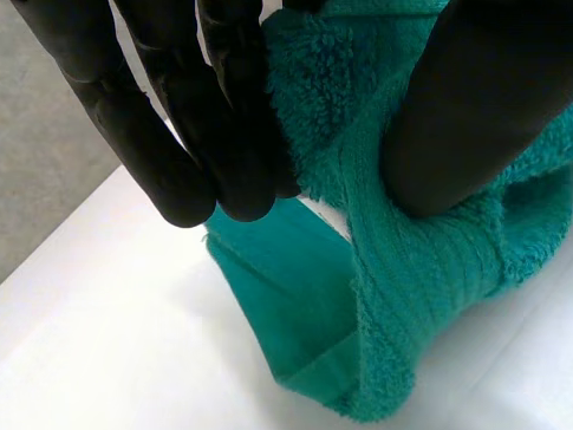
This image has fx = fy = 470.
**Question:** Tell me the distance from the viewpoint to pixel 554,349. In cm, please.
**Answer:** approximately 20.6 centimeters

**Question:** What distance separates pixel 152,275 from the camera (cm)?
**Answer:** approximately 42.5 centimeters

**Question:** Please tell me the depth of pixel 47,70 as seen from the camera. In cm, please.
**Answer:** approximately 55.3 centimeters

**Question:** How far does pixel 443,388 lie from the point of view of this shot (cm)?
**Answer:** approximately 22.3 centimeters

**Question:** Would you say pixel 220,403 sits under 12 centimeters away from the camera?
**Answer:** no

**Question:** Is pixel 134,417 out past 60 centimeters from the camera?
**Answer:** no

